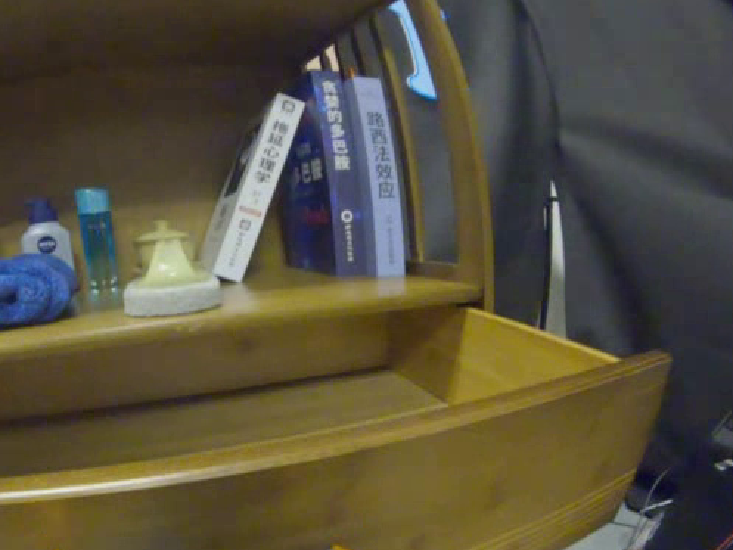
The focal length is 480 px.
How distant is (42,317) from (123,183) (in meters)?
0.352

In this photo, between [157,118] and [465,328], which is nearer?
[465,328]

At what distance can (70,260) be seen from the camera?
19.83 inches

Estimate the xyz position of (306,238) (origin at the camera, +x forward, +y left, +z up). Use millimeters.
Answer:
(588, 71, 52)

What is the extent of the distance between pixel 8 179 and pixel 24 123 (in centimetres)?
9.8

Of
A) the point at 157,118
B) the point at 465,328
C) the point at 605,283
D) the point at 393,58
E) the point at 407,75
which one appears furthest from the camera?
the point at 605,283

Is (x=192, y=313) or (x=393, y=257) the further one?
(x=393, y=257)

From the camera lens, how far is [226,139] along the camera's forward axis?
66.5cm

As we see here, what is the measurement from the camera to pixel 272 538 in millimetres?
129

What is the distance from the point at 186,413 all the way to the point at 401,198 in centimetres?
33.7

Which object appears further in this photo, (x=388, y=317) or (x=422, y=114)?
(x=422, y=114)

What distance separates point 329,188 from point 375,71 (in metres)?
0.184

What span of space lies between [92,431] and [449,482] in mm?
335

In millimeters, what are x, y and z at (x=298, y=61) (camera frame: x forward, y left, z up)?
(695, 72, 390)

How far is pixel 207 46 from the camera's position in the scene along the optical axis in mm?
584

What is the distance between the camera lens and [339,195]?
514mm

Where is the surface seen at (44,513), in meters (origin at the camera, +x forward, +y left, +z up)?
(0.098, 0.088, -0.076)

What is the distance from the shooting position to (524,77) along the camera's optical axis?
105.4 centimetres

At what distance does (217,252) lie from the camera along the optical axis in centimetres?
50.1

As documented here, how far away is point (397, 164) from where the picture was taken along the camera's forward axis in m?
0.520

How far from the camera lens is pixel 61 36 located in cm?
43.3

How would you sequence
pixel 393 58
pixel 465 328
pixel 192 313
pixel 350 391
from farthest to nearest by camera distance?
pixel 393 58 → pixel 350 391 → pixel 465 328 → pixel 192 313
